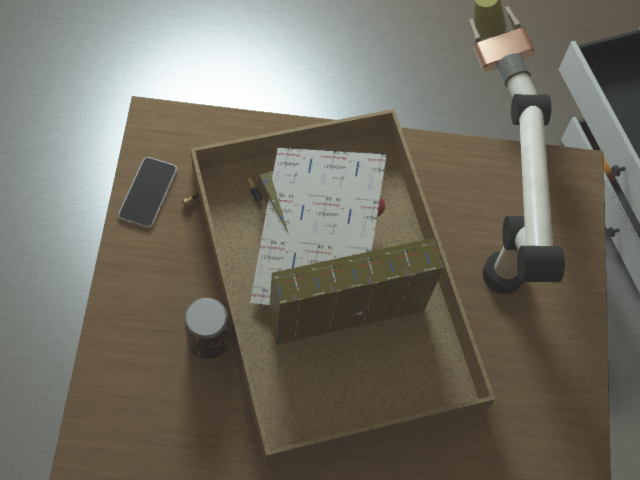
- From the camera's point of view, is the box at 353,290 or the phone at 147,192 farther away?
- the phone
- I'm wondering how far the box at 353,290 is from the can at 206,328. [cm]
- about 26 centimetres
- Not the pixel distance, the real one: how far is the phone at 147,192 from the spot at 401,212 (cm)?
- about 48 centimetres
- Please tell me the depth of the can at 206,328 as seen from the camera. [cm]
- about 181 centimetres
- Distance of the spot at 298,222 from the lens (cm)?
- about 195 centimetres
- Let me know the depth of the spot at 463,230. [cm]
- about 204 centimetres
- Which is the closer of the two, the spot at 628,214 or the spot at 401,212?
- the spot at 401,212
